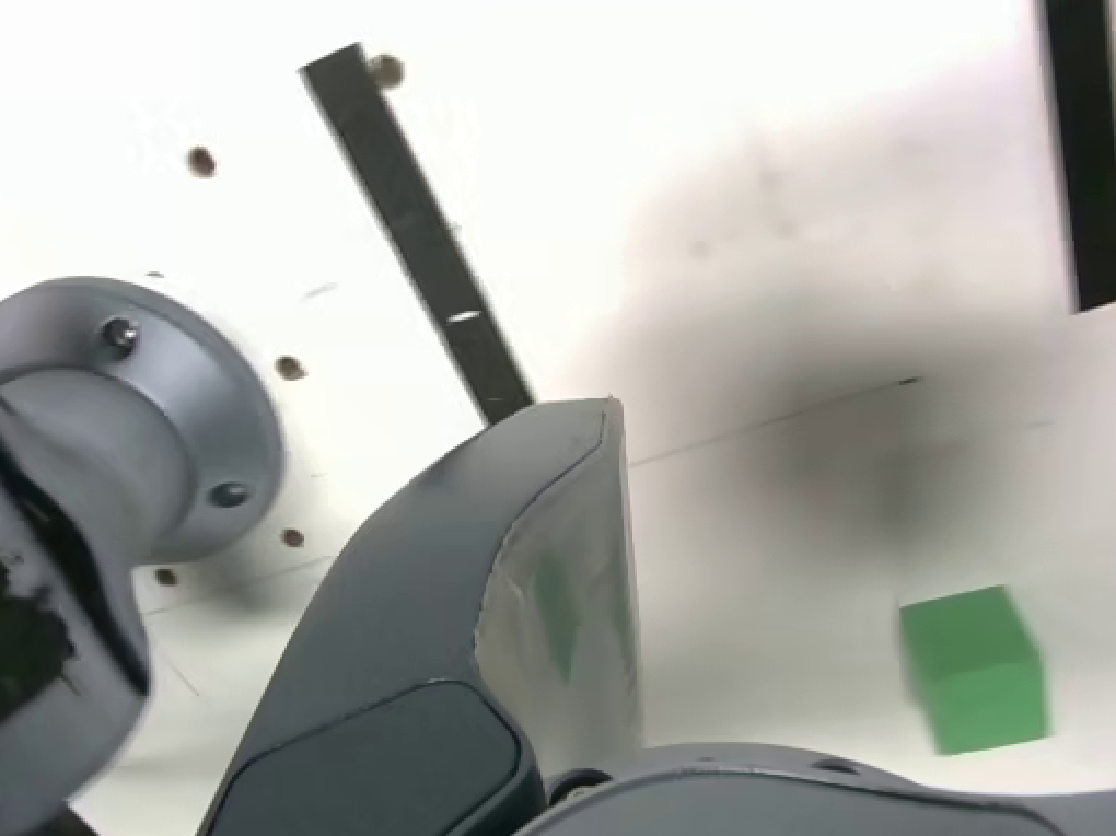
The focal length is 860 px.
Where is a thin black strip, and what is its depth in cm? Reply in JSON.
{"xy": [373, 145], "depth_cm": 24.6}
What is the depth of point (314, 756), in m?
0.070
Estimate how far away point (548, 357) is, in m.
0.278
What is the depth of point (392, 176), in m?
0.250
